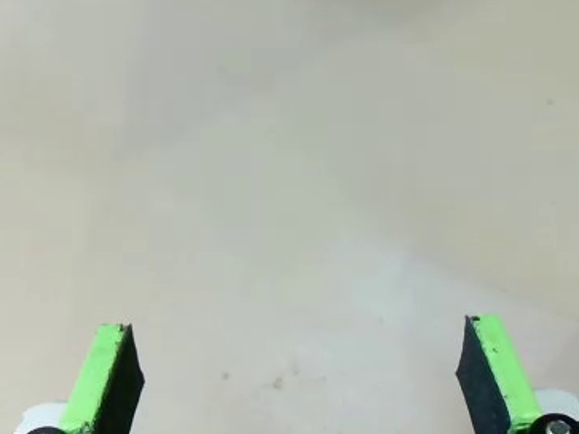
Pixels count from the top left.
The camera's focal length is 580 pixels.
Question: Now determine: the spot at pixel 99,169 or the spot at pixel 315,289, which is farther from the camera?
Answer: the spot at pixel 99,169

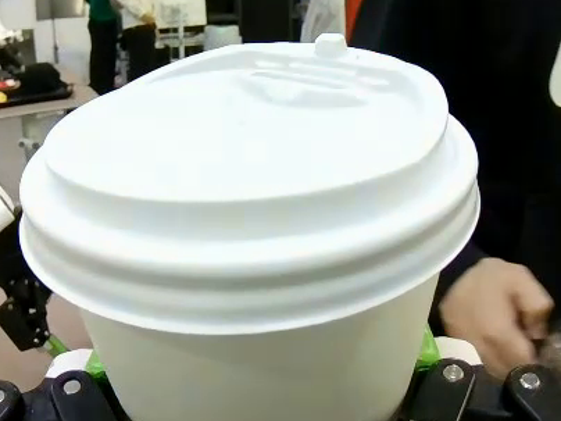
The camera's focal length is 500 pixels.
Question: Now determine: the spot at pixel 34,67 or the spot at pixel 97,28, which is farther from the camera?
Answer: the spot at pixel 97,28

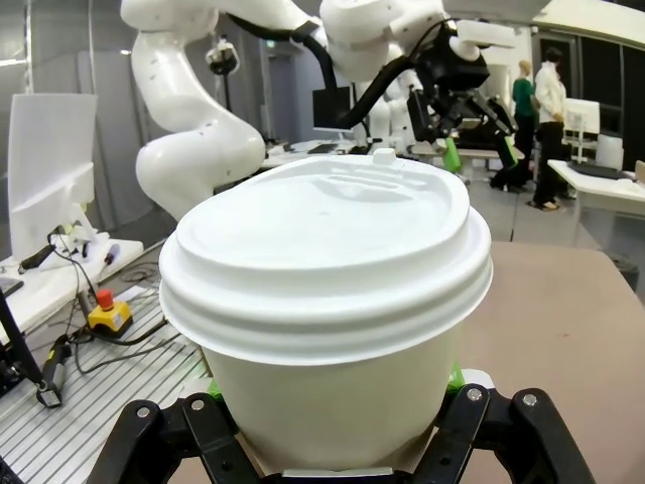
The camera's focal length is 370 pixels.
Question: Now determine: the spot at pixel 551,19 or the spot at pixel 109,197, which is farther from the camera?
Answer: the spot at pixel 551,19

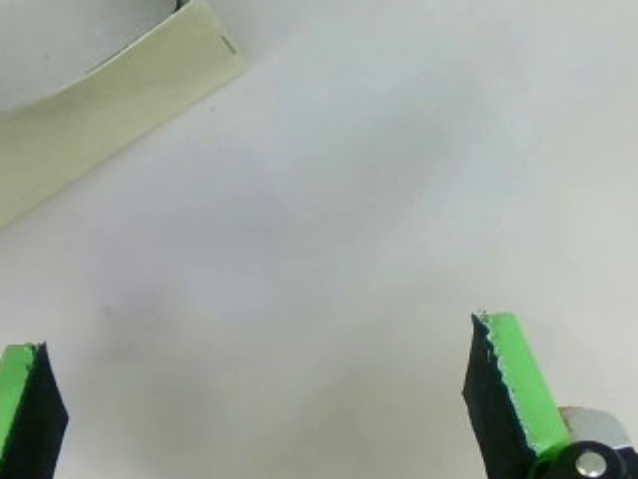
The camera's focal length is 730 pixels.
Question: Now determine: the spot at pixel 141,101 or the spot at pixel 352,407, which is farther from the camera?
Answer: the spot at pixel 352,407

